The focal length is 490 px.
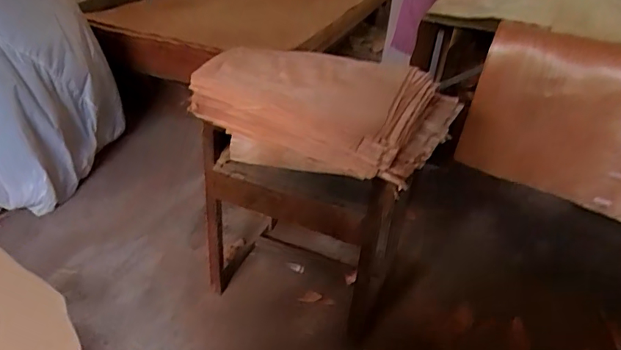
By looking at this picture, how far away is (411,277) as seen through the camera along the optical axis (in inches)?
70.02

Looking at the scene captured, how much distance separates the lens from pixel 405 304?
1693mm

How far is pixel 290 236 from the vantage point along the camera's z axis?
211.3 centimetres

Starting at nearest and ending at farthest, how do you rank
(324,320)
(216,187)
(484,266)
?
(216,187) → (324,320) → (484,266)

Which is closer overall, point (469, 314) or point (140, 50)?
point (469, 314)

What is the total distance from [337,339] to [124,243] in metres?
1.089

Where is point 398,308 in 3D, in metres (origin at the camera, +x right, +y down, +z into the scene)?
(0.303, 0.457, 1.684)

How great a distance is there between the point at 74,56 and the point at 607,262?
2461mm

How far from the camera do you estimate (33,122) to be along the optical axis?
2061 millimetres

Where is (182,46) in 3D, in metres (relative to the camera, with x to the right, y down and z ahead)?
(-0.659, -0.658, 2.519)

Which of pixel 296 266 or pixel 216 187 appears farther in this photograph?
pixel 296 266

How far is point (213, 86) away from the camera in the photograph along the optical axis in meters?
1.359

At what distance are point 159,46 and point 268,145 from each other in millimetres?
1640

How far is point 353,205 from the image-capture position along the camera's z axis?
1.309 metres

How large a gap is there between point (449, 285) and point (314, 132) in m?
0.894

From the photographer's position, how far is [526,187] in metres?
1.916

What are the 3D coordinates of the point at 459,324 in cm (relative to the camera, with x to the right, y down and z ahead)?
(50.4, 50.4, 166.1)

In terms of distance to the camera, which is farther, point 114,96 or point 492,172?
point 114,96

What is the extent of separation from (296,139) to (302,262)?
767 mm

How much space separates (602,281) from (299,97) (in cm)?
135.7

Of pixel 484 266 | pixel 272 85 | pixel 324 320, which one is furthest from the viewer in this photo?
pixel 484 266

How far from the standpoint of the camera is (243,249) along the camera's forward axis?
1.975 meters

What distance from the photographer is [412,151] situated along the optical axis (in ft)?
3.861
